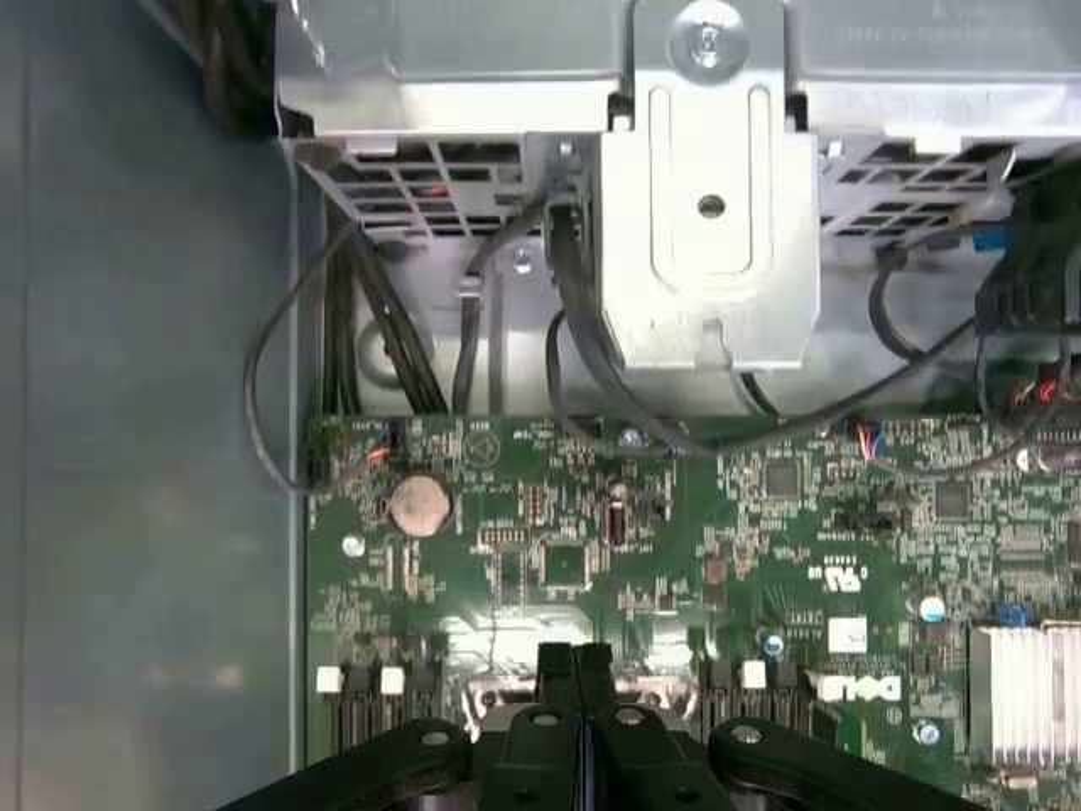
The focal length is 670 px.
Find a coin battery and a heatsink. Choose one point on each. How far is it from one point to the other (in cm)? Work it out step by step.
Coin battery: pixel (418, 500), depth ≈ 22.3 cm
Heatsink: pixel (1022, 685), depth ≈ 21.6 cm
Gap in the image plane ≈ 20.6 cm
Depth gap = 22.3 - 21.6 = 0.7 cm
Distance = √(gap in the image plane² + depth gap²) = √(20.6² + 0.7²) = 20.6 cm
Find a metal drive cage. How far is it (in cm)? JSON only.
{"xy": [710, 222], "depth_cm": 14.7}
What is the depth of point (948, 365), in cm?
22.2
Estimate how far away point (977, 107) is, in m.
0.15
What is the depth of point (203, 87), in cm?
16.1
